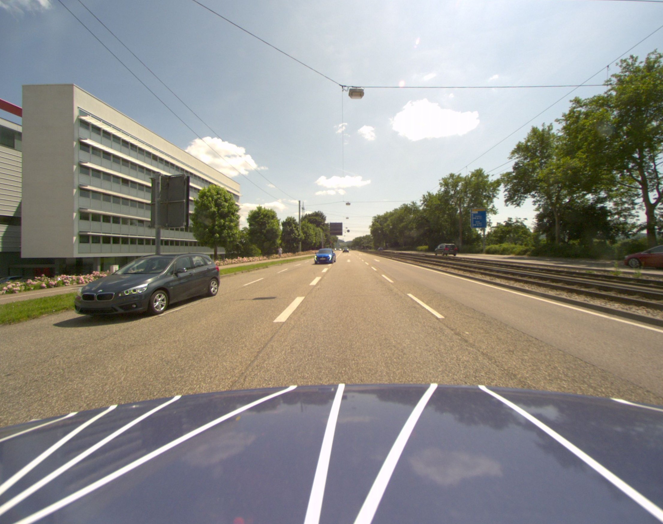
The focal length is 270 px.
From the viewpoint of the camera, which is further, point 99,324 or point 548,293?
point 548,293

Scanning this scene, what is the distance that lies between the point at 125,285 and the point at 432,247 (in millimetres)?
72877

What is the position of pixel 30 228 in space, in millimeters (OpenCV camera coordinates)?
(-42838, -4868, 40684)

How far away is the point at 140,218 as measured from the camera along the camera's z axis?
5145 cm

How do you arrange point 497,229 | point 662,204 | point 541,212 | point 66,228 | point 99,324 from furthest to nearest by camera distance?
point 497,229
point 66,228
point 541,212
point 662,204
point 99,324

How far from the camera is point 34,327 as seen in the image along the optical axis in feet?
23.4

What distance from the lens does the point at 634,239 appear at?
2329 centimetres

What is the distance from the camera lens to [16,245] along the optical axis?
4801cm

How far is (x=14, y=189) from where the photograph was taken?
155 feet

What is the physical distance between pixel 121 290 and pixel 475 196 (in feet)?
187

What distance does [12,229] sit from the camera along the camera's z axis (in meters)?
47.3

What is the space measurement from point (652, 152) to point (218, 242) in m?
41.3

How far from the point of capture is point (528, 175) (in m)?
31.4

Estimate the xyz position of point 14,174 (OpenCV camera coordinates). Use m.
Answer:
(-52.68, -14.63, 47.09)

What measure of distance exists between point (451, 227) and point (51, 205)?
222 ft

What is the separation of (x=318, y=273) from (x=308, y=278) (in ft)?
7.03

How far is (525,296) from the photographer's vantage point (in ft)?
27.0

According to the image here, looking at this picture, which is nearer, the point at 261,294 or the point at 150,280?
the point at 150,280

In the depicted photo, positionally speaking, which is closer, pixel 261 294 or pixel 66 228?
pixel 261 294

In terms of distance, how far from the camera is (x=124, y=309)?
6.66m

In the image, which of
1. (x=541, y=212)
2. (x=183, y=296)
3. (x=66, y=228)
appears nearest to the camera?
(x=183, y=296)

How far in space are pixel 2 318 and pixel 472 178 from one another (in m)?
62.3

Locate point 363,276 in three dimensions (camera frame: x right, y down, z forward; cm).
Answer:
(181, 78, 1484)
